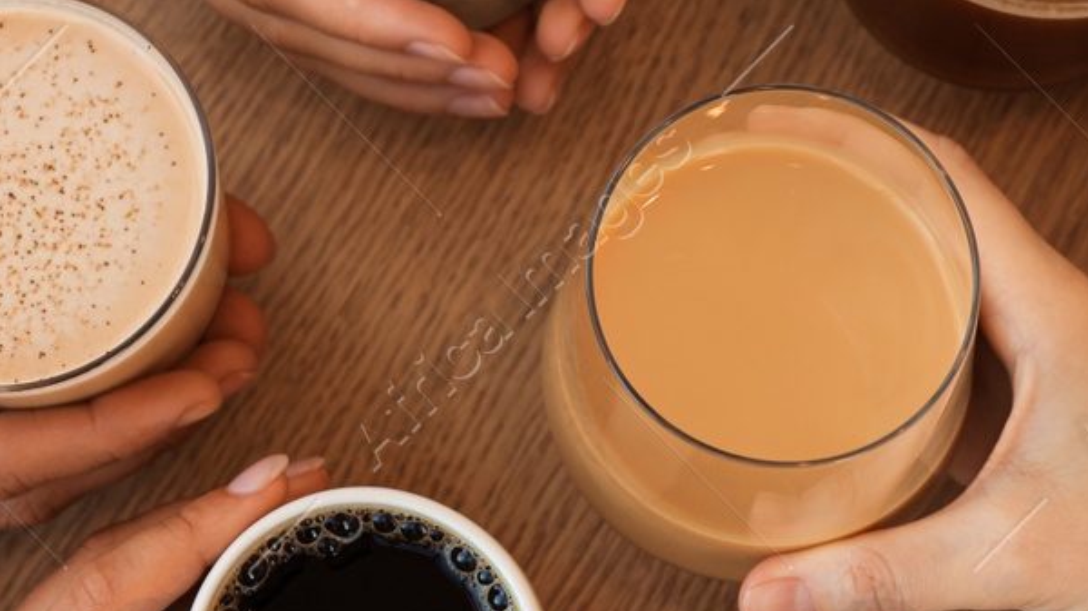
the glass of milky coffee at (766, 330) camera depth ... 43.1 cm
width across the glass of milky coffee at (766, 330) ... 8.1 cm
